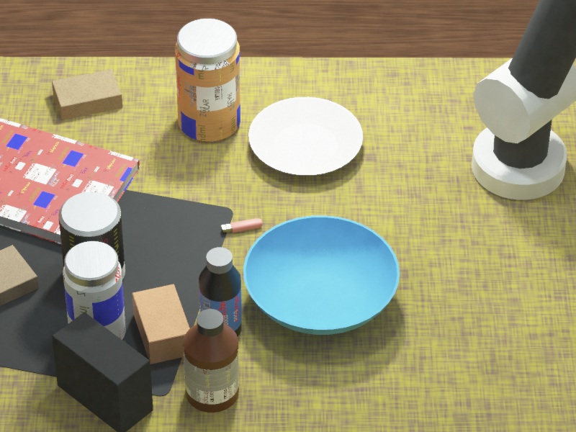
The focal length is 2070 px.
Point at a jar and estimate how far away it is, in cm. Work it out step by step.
Position in the image: (95, 285)
Edges: (65, 293), (122, 289)
Size in the image = √((122 − 65)² + (293 − 289)²) = 57 px
True size ≈ 6.5 cm
Depth = focal length × true size / size in the image = 2070 × 6.5 / 57 = 236.1 cm
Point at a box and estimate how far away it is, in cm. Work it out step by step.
Position in the image: (87, 94)
Edges: (56, 100), (118, 88)
Size in the image = √((118 − 56)² + (100 − 88)²) = 63 px
True size ≈ 8.5 cm
Depth = focal length × true size / size in the image = 2070 × 8.5 / 63 = 279.3 cm
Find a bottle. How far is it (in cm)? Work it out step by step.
Position in the image: (211, 363)
Edges: (184, 361), (237, 360)
Size in the image = √((237 − 184)² + (361 − 360)²) = 53 px
True size ≈ 6.0 cm
Depth = focal length × true size / size in the image = 2070 × 6.0 / 53 = 234.3 cm
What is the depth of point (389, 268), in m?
2.490
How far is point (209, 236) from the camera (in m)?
2.573
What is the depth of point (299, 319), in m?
2.473
